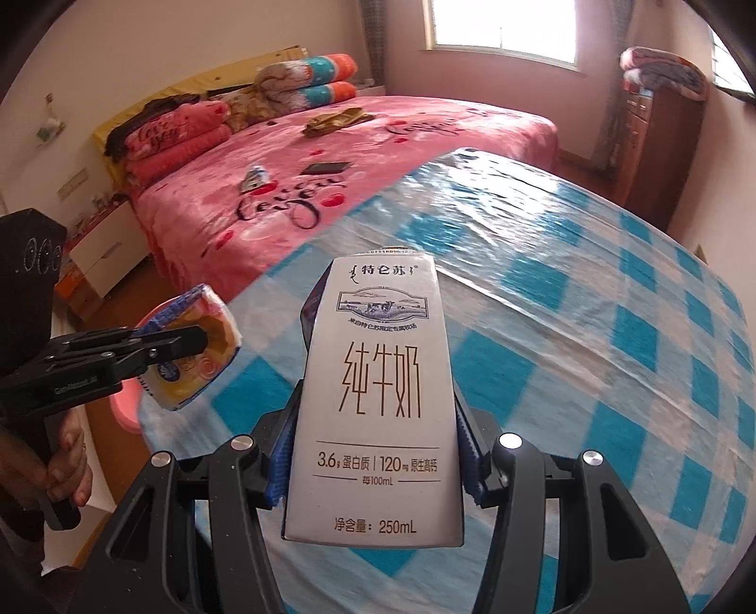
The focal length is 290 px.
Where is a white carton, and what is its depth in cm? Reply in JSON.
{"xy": [373, 461], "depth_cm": 8.0}
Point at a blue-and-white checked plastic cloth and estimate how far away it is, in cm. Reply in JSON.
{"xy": [589, 331], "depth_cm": 19.6}
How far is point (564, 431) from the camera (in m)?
0.15
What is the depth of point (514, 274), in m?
0.24
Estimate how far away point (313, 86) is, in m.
1.56
